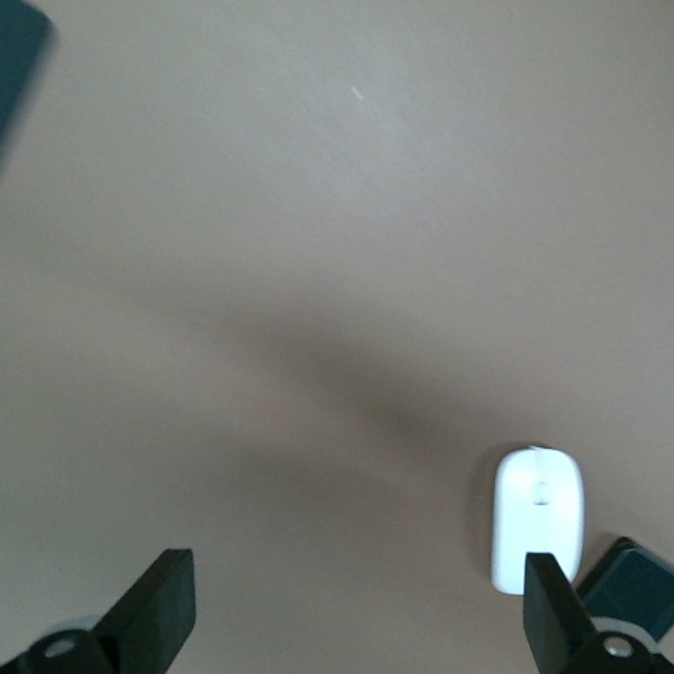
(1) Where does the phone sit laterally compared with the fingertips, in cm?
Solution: 18.7 to the right
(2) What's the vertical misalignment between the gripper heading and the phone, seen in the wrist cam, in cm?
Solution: 12.9 down
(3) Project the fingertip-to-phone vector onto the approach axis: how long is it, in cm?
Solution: 23.0
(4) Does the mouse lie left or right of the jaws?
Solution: right
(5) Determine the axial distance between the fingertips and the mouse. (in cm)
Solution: 20.8
